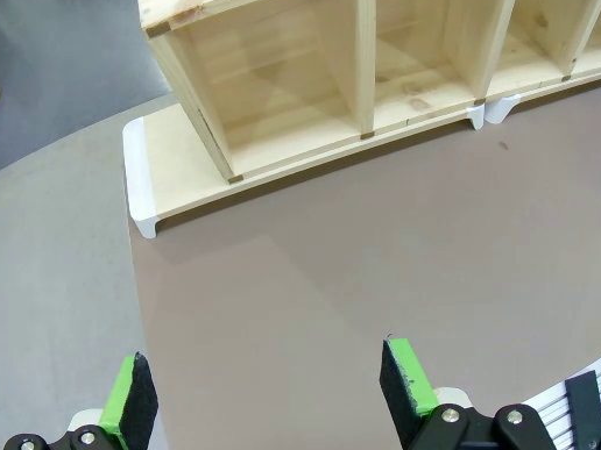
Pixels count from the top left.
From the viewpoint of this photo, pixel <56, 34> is 2.3 m away.
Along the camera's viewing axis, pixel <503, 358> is 0.5 m out.
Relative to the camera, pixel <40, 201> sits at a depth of 1.7 m.
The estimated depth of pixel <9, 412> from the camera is 1.4 m.
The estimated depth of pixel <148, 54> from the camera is 2.0 m.
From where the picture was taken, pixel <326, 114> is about 0.6 m away.
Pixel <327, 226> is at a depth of 0.6 m.
